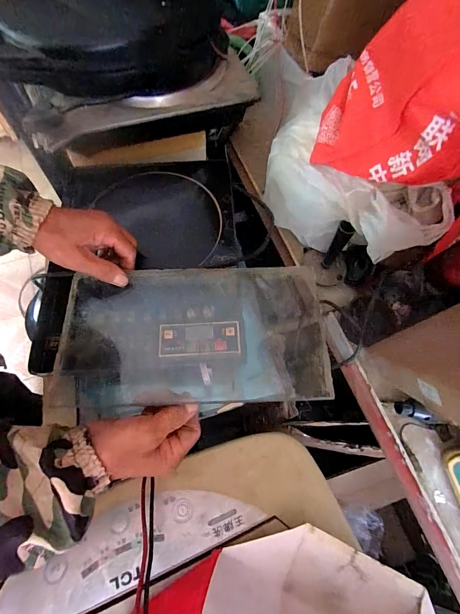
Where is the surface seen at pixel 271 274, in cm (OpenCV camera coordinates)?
(5.4, -4.3, 38.2)

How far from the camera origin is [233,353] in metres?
0.344

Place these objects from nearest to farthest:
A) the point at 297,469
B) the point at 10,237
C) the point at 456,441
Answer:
the point at 10,237 < the point at 297,469 < the point at 456,441

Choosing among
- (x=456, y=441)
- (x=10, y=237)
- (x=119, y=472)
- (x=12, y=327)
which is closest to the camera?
(x=119, y=472)

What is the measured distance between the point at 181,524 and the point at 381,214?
1.515 ft

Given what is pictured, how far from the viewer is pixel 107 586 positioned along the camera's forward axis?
0.305m

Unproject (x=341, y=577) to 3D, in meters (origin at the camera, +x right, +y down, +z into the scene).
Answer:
(0.117, 0.283, 0.302)

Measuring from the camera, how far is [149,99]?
481 millimetres

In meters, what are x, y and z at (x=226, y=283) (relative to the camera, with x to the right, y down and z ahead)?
(-0.005, -0.032, 0.390)

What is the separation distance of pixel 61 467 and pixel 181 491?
16.1cm

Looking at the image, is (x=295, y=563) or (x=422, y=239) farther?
(x=422, y=239)

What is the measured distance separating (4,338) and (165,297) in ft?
4.163

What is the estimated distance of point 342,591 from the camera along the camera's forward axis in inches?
11.84

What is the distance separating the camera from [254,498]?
35.4 cm

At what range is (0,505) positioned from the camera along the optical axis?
23.2cm

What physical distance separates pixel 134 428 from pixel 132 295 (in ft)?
0.555

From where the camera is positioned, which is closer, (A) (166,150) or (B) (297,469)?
(B) (297,469)

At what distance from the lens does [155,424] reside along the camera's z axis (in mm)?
295

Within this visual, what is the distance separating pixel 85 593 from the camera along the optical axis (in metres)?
0.302

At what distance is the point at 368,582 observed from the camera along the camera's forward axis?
300mm

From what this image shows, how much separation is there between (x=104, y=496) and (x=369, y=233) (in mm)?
490

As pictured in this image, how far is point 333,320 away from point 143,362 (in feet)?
1.054
